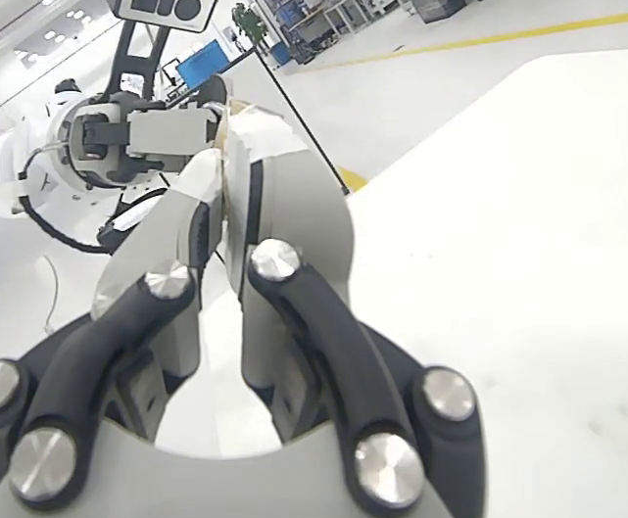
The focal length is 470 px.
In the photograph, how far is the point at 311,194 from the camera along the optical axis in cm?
11.1

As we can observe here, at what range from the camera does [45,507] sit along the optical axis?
0.062 m

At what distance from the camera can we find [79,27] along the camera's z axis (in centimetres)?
569.4

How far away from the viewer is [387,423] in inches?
3.12

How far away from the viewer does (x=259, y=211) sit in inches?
4.33

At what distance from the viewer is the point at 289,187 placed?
4.34 inches
